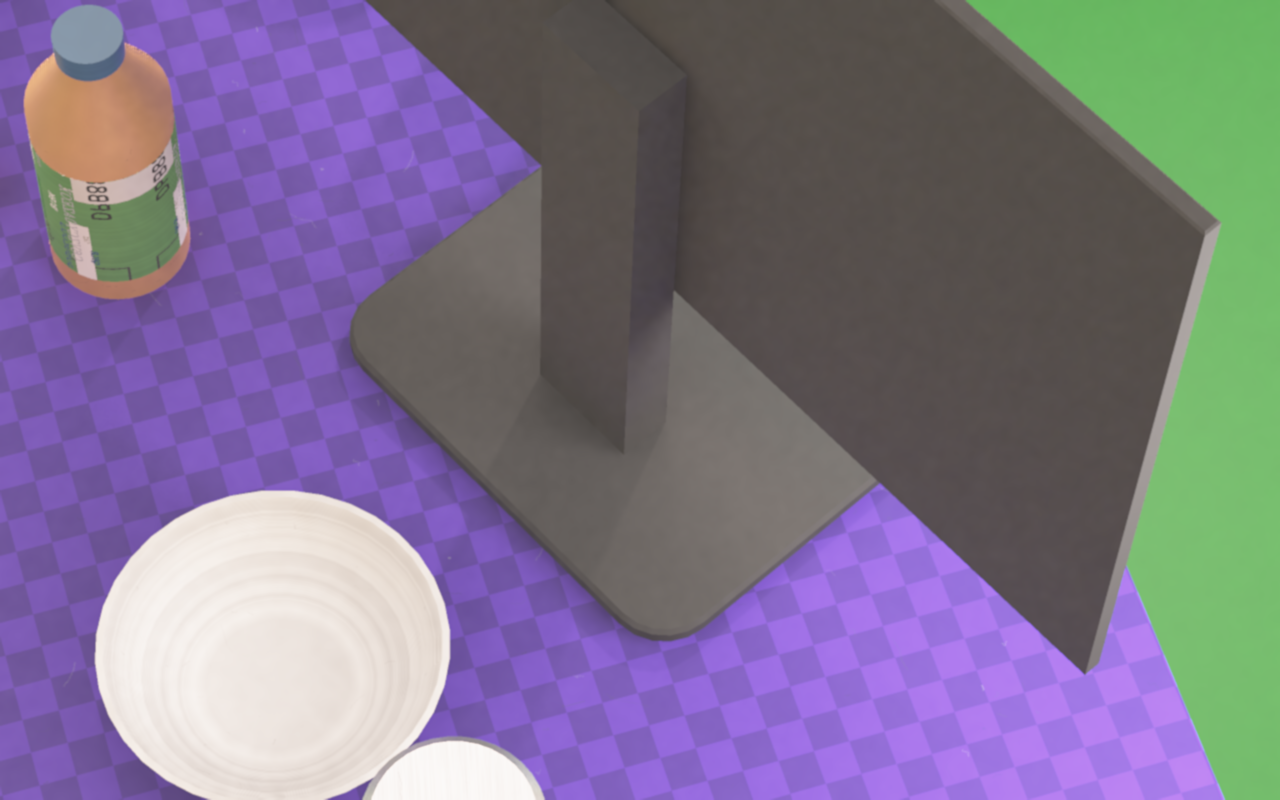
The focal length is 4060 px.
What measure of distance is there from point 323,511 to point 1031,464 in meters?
0.35

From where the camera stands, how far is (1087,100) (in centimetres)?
294.9

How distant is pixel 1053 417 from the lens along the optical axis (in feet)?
4.91

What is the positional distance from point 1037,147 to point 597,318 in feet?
1.20

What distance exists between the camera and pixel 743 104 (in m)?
1.54

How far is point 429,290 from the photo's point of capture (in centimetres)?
182.1

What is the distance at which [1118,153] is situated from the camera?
1.34 m

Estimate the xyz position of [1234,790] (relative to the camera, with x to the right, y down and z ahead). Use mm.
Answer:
(392, 257, 2679)

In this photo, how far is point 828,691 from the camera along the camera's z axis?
1.74m

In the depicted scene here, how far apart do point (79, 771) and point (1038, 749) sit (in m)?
0.41

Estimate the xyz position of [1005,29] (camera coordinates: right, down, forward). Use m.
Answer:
(0.268, -0.271, 2.978)

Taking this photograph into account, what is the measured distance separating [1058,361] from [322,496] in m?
0.40

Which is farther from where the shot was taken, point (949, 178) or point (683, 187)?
point (683, 187)

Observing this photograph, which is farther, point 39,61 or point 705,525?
point 39,61

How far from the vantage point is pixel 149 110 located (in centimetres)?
173.1

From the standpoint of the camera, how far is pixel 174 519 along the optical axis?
5.813 feet

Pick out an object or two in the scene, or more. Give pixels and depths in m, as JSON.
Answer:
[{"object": "monitor", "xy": [829, 263], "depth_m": 1.564}]
